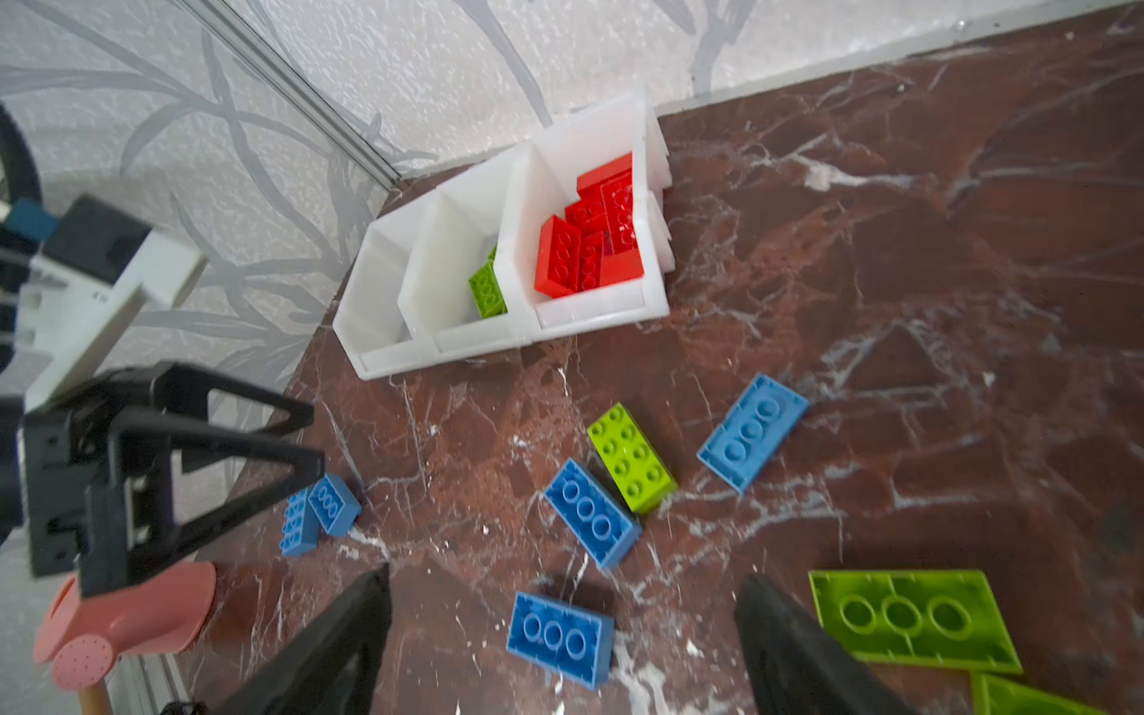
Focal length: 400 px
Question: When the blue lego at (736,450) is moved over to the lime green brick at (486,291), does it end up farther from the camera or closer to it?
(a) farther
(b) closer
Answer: a

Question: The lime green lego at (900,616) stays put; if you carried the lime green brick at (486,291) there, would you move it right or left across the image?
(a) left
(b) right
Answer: b

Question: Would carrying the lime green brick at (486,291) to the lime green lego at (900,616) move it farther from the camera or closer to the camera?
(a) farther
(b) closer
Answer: b

